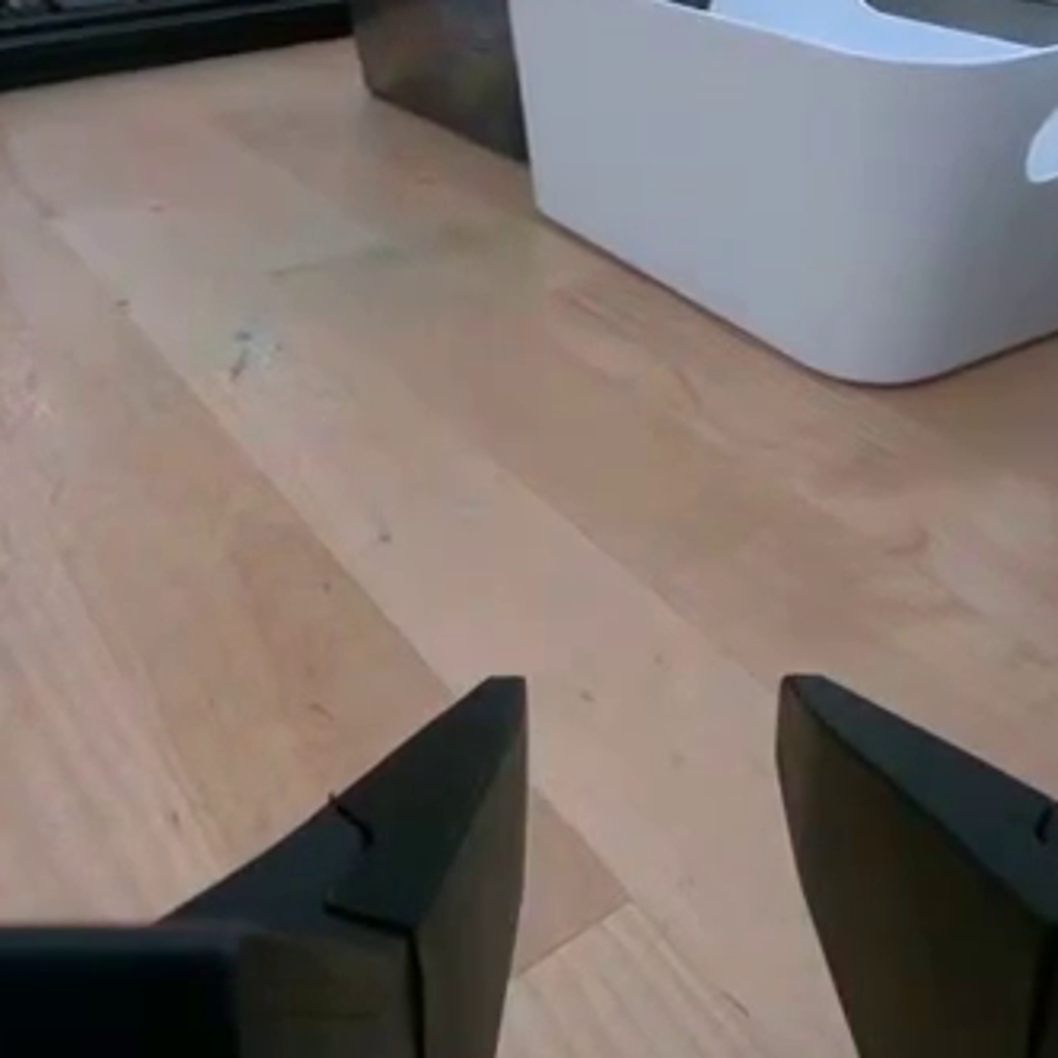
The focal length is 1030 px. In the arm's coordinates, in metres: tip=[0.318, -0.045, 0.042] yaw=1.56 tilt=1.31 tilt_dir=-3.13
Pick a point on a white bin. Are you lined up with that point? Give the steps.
White bin: pixel (823, 154)
Going straight down, the gripper lands at: (653, 986)
Offset right in the image ≈ 0.055 m
Offset up in the image ≈ 0.175 m
Image right, in the arm's axes = (cos(yaw), sin(yaw)) = (cos(1.56), sin(1.56)) = (0.011, 1.000)
Image up, in the arm's axes = (-sin(yaw), cos(yaw)) = (-1.000, 0.011)
Move = offset right × image right + offset up × image up = 0.055 × (0.011, 1.000) + 0.175 × (-1.000, 0.011) = (-0.174, 0.057) m
Goal = tip + move = (0.318, -0.045) + (-0.174, 0.057) = (0.144, 0.012) m
Length of the move = √((-0.174)² + 0.057²) = 0.183 m
Lined up (within 0.02 m)? 0.183 ≥ 0.02, so no
